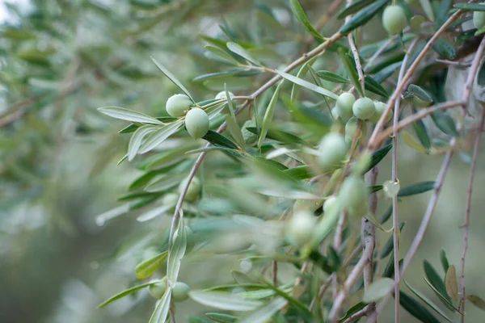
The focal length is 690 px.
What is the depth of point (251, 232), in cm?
37.0
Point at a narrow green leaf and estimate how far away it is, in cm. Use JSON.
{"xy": [224, 300], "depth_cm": 42.8}
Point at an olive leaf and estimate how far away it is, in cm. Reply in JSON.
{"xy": [149, 265], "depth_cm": 50.5}
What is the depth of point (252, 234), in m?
0.37
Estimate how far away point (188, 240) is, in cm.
47.7
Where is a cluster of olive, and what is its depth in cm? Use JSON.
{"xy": [191, 113], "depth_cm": 45.0}
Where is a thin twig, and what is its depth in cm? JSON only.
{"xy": [470, 207], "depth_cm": 54.3}
